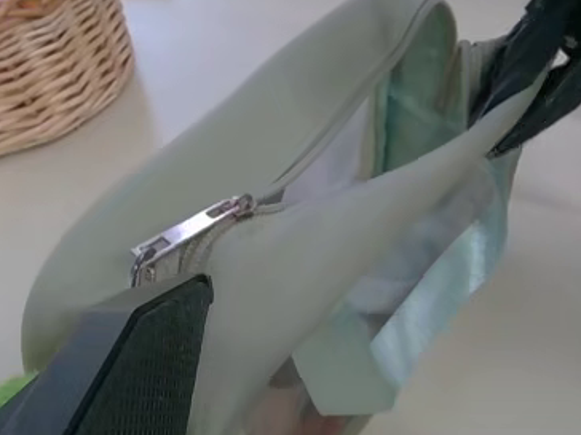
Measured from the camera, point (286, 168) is 19.9 centimeters away.
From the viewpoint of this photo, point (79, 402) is 6.5 centimeters away.
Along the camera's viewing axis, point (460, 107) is 24.7 centimeters out.
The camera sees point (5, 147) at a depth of 42.4 centimeters.
